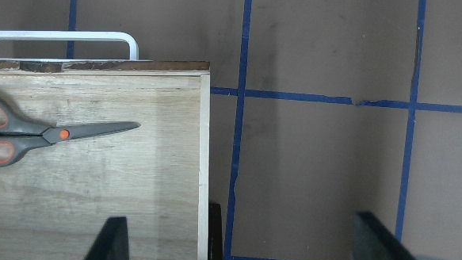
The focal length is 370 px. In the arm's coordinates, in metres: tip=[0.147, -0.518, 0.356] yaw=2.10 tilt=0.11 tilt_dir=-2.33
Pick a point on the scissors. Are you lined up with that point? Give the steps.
Scissors: pixel (10, 136)
Spot straight below the gripper: (227, 131)
Error right in the image ≈ -0.238 m
Error up in the image ≈ 0.012 m
Image right, in the arm's axes = (cos(yaw), sin(yaw)) = (cos(2.10), sin(2.10)) = (-0.505, 0.863)
Image up, in the arm's axes = (-sin(yaw), cos(yaw)) = (-0.863, -0.505)
Move = error right × image right + error up × image up = -0.238 × (-0.505, 0.863) + 0.012 × (-0.863, -0.505) = (0.110, -0.211) m
Target = tip + move = (0.147, -0.518) + (0.110, -0.211) = (0.257, -0.729) m
Length of the move = √(0.110² + (-0.211)²) = 0.238 m
Lined up (within 0.02 m)? 0.238 ≥ 0.02, so no
